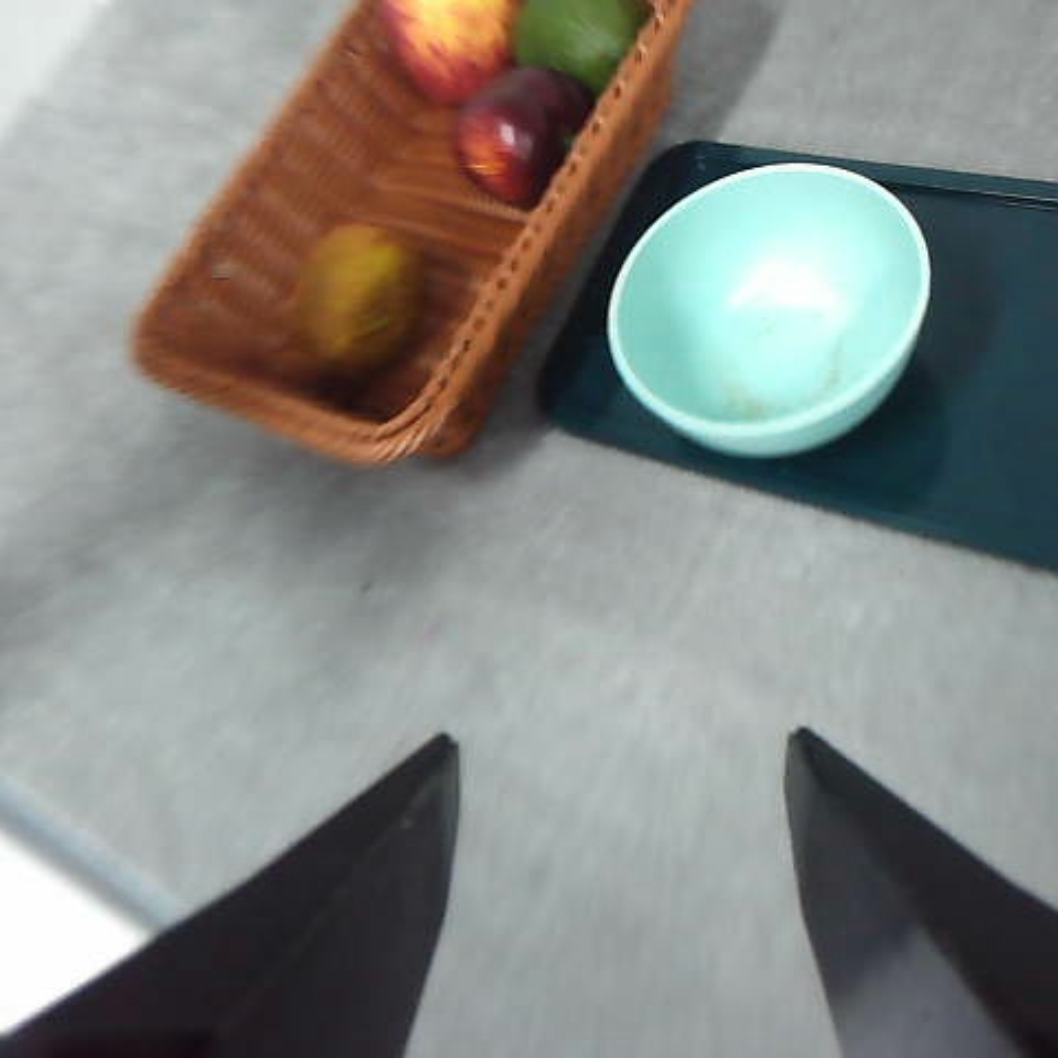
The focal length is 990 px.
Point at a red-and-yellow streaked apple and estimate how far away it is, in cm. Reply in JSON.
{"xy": [450, 34], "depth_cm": 48.8}
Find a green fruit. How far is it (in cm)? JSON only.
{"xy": [583, 34], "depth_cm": 46.3}
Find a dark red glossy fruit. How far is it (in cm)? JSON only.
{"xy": [516, 131], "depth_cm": 44.7}
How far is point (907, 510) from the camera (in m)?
0.38
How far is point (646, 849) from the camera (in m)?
0.36
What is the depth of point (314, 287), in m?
0.45
